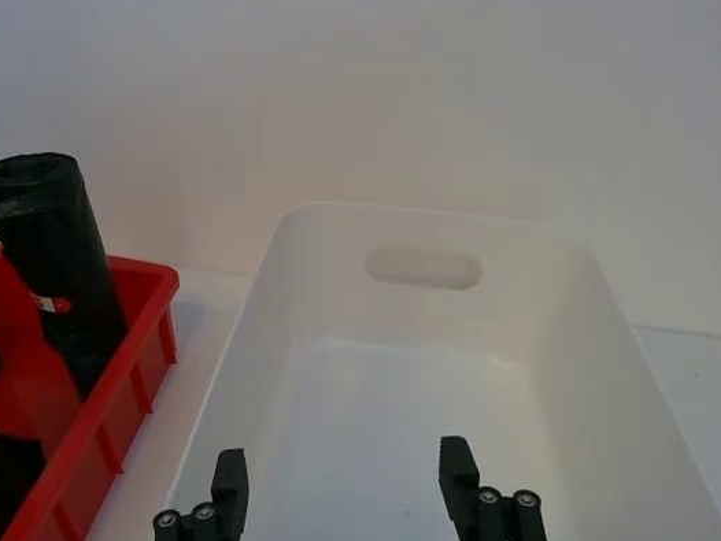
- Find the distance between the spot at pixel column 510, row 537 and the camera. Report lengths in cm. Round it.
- approximately 14 centimeters
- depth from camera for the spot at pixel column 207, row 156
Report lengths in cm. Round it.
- approximately 42 centimeters
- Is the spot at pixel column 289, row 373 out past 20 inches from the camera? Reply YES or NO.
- NO
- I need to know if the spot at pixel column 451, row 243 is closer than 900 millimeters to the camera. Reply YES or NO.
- YES
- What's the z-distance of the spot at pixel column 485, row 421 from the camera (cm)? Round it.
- approximately 36 centimeters
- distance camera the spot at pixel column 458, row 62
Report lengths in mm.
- approximately 358 millimeters
